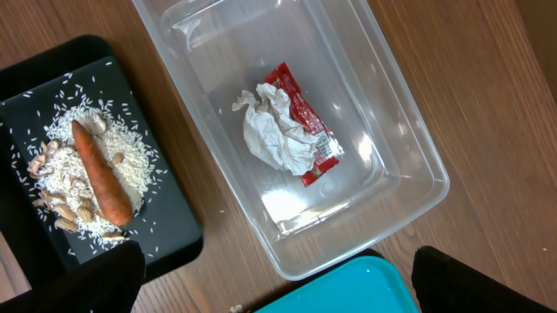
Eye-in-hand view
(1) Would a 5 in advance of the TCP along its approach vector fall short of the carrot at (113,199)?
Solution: yes
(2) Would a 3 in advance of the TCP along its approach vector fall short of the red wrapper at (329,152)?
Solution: yes
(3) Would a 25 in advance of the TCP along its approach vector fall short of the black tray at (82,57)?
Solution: no
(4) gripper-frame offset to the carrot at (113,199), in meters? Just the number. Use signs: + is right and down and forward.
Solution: -0.186, 0.109, 0.190
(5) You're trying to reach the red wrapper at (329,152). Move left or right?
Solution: right
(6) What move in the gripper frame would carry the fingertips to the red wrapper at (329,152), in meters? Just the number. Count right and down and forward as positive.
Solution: 0.054, 0.059, 0.208
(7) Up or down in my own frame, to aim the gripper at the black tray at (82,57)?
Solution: up
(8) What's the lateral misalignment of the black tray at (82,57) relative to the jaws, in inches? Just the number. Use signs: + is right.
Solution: -8.9
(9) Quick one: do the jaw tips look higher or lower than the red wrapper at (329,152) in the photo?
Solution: lower
